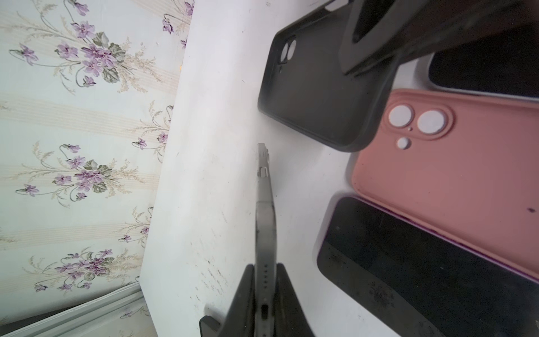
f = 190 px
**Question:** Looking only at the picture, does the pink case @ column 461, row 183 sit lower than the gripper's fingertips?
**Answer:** no

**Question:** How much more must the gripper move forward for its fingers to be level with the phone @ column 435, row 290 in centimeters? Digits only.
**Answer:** 1.2

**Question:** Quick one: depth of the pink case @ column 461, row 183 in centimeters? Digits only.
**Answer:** 11.5

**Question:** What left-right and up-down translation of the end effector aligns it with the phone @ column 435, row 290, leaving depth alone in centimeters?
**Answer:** right 10.8, down 3.3

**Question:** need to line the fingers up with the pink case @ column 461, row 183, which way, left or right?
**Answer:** right

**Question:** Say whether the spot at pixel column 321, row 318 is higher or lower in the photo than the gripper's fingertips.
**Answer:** lower

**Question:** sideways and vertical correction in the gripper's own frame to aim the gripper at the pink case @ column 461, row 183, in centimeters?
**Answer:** right 11.8, up 2.8

